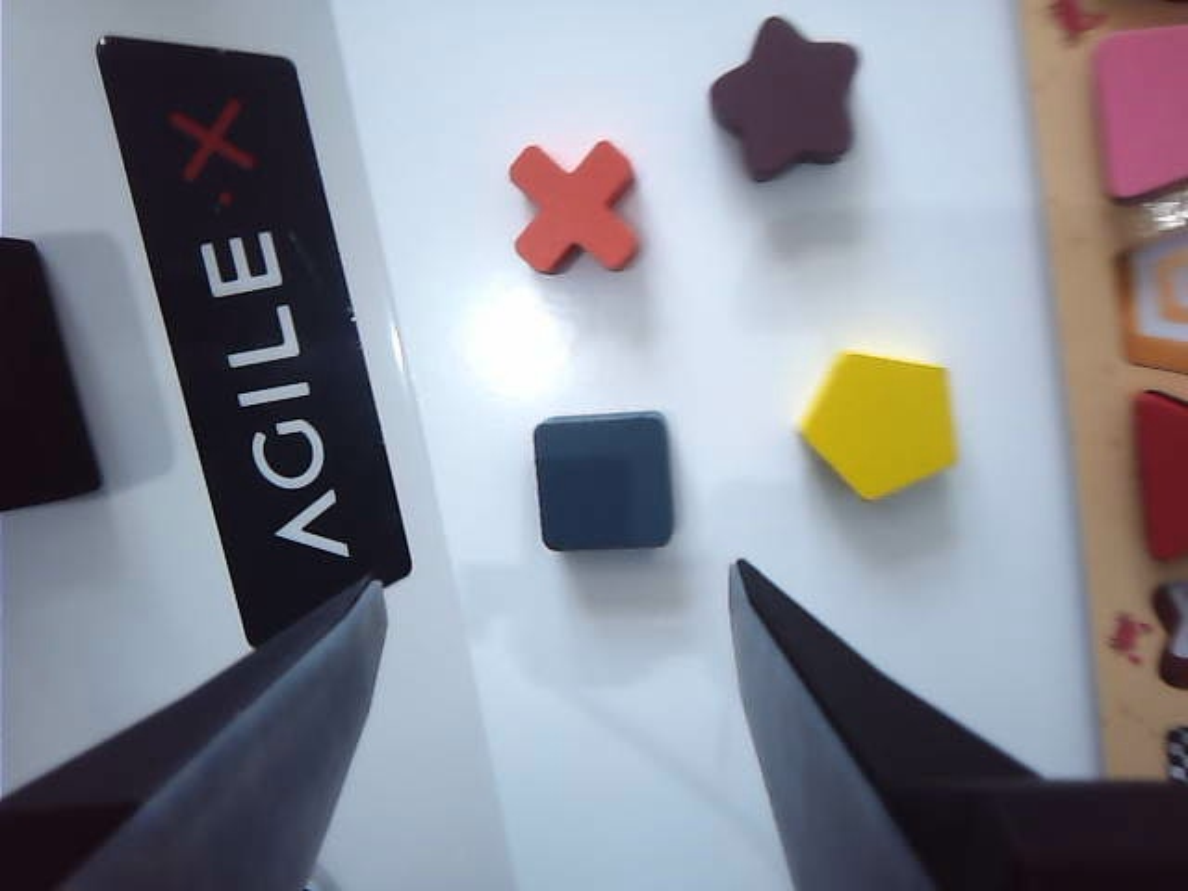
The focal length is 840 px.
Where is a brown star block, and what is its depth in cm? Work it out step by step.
Position in the image: (782, 101)
Opposite edges: (711, 95), (844, 104)
Size in the image = sqrt((844 - 711)**2 + (104 - 95)**2) = 133 px
True size ~ 3.0 cm
Distance from the camera = focal length * true size / size in the image = 840 * 3.0 / 133 = 18.9 cm
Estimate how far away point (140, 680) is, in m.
0.287
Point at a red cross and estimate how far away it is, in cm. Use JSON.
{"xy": [576, 203], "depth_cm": 19.8}
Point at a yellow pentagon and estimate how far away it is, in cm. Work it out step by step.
Position in the image: (877, 422)
Opposite edges: (802, 426), (953, 426)
Size in the image = 953 - 802 = 151 px
True size ~ 3.3 cm
Distance from the camera = focal length * true size / size in the image = 840 * 3.3 / 151 = 18.4 cm
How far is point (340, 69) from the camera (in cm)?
24.9
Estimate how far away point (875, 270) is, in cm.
20.1
